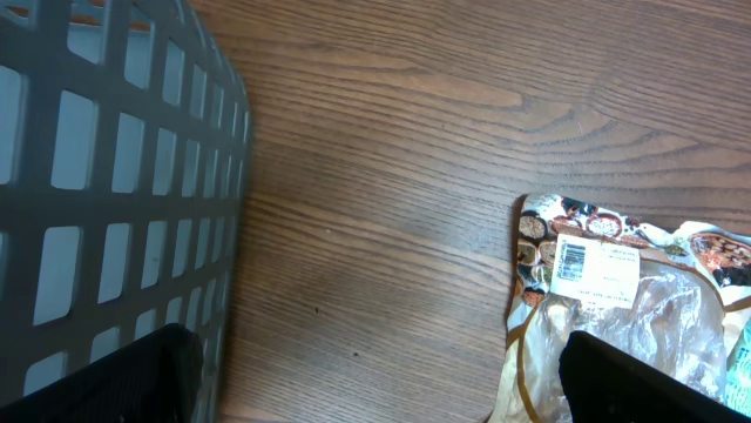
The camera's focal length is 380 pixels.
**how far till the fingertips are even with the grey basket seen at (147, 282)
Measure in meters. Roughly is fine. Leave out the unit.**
0.06

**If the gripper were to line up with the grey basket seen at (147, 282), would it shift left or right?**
left

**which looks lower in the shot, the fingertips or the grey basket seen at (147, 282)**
the fingertips

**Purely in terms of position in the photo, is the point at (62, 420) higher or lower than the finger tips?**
lower

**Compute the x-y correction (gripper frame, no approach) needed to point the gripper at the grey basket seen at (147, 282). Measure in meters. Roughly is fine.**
0.09 left, 0.02 down

